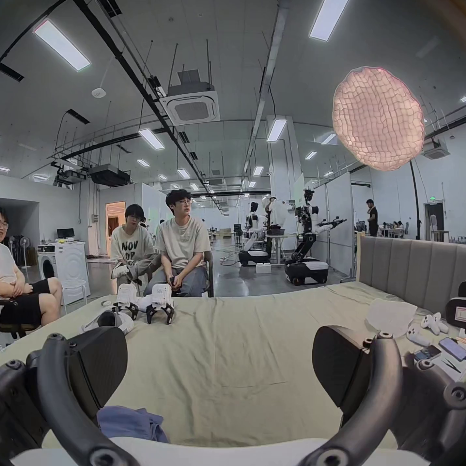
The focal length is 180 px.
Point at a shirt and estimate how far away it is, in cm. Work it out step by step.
Pixel: (180, 241)
Edge pixels: (162, 253), (204, 224)
Span in the image = √((204 - 162)² + (253 - 224)²) = 51 px
True span ≈ 47.7 cm
Depth = focal length × true span / span in the image = 180 × 47.7 / 51 = 168.4 cm
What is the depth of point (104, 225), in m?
6.65
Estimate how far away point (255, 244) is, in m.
4.79
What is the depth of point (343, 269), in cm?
279.8
